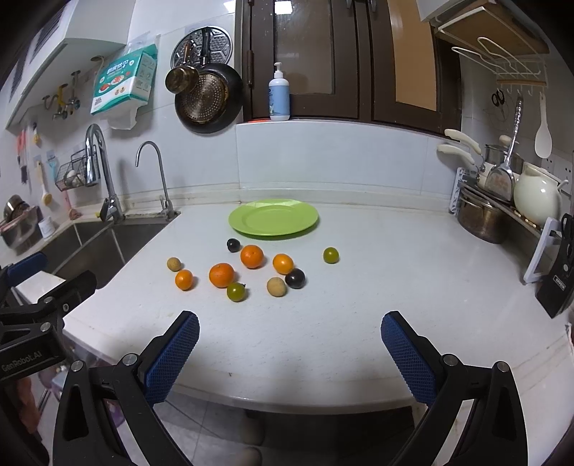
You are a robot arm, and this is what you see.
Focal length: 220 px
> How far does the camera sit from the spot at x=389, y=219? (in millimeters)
From where the picture was taken, the spot at x=389, y=219 is about 553 millimeters away.
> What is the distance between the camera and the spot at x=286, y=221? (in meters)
The distance from the camera to the spot at x=286, y=221 is 0.538 meters.
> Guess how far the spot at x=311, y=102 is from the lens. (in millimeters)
The depth of the spot at x=311, y=102 is 571 millimeters.
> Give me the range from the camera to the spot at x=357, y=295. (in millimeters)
The spot at x=357, y=295 lies at roughly 318 millimeters from the camera.
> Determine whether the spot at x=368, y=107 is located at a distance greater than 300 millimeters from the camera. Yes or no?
yes
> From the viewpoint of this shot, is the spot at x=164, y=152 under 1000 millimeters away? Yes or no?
yes
